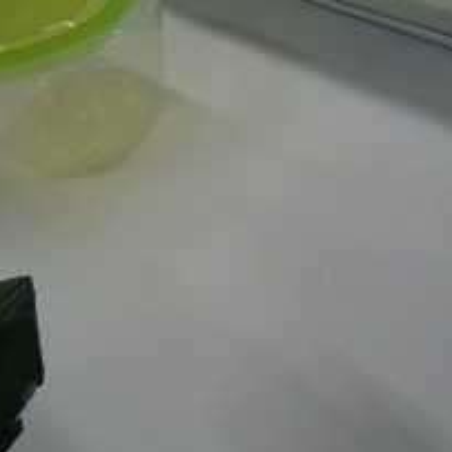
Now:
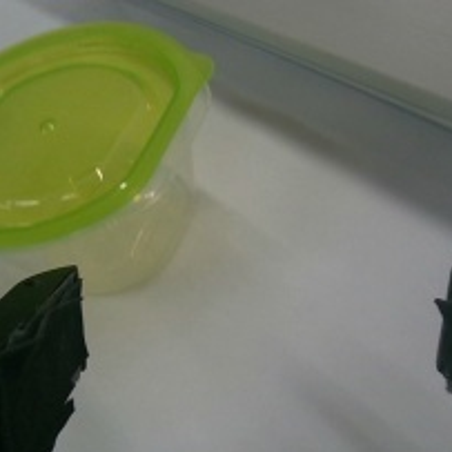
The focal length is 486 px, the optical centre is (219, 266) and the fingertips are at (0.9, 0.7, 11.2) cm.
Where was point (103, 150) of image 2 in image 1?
[74, 9]
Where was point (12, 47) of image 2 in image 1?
out of view
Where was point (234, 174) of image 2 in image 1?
[203, 74]
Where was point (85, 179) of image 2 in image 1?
[54, 26]
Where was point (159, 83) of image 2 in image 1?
out of view
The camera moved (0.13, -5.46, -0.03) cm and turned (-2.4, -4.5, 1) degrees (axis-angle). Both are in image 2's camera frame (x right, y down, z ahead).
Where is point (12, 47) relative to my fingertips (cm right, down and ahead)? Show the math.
In image 1: out of view, so can't triangulate
Estimated depth ≈ 18.9 cm
Right of the camera = (x - centre x) * depth / focal length = (12 - 219) * 18.9 / 486 = -8.0 cm
Down from the camera = (y - centre y) * depth / focal length = (47 - 266) * 18.9 / 486 = -8.5 cm
From the fingertips = (right, down, depth) - fingertips = (-8.0, -8.5, 18.9) - (0.9, 0.7, 11.2) = (-8.9, -9.2, 7.7) cm
Would the fingertips close on that exact spot? no
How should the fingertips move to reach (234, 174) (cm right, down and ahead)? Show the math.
In image 1: (203, 74)
Lens distortion: small
Without the rotation = (203, 74) rotated by (2.4, 4.5, -1) degrees = (238, 50)
Disparity in y = 50 - 174 = -124 px
Pixels from centre = 50 - 266 = -216 px
Depth = (focal length * move down - pixels from centre * move ahead) / disparity = (486 * (-5.46) - (-216) * (-0.03)) / (-124) = (-2653.56 - 6.48) / (-124) = -2660.04 / (-124) = 21.5 cm
Right of the camera = (x - centre x) * depth / focal length = (234 - 219) * 21.5 / 486 = 0.7 cm
Down from the camera = (y - centre y) * depth / focal length = (174 - 266) * 21.5 / 486 = -4.1 cm
From the fingertips = (right, down, depth) - fingertips = (0.7, -4.1, 21.5) - (0.9, 0.7, 11.2) = (-0.2, -4.8, 10.3) cm
Would the fingertips close on that exact spot? no
